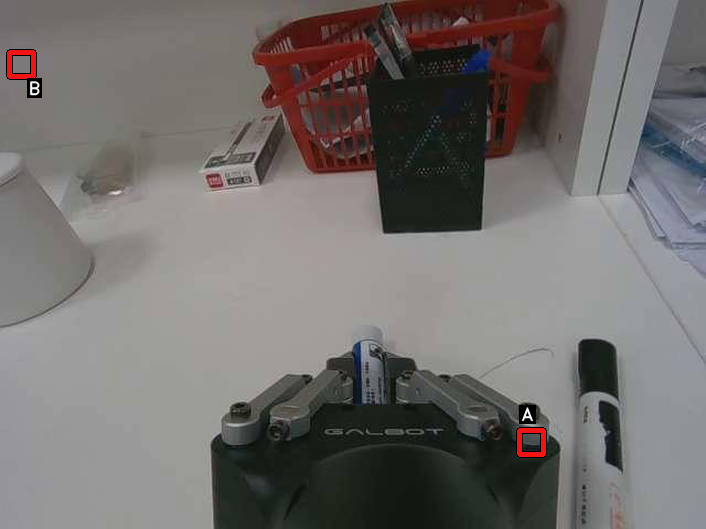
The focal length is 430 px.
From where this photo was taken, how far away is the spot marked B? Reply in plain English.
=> Approximately 56.0 cm.
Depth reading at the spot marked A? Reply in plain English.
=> 11.8 cm, roughly.
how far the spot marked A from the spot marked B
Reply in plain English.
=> I'd say 72.3 cm.
